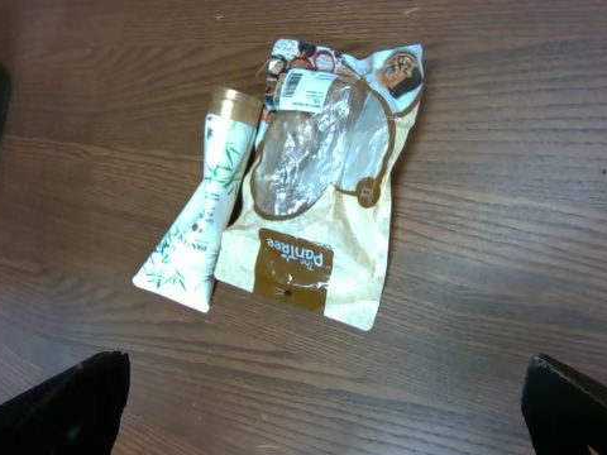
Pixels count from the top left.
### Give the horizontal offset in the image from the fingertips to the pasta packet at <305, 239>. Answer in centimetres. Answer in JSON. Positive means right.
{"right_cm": -1.6}

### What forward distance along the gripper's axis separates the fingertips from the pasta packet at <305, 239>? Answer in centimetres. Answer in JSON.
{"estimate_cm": 23.8}

